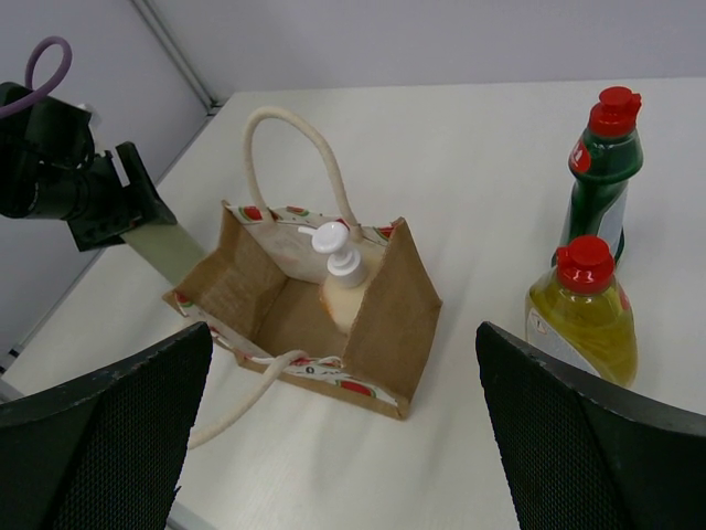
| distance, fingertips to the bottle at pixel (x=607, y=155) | 26.9 cm |
